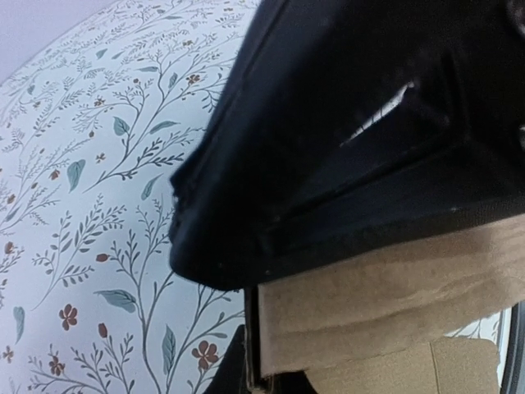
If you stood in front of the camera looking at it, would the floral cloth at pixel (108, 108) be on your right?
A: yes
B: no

A: yes

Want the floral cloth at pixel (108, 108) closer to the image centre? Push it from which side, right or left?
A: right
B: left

B: left

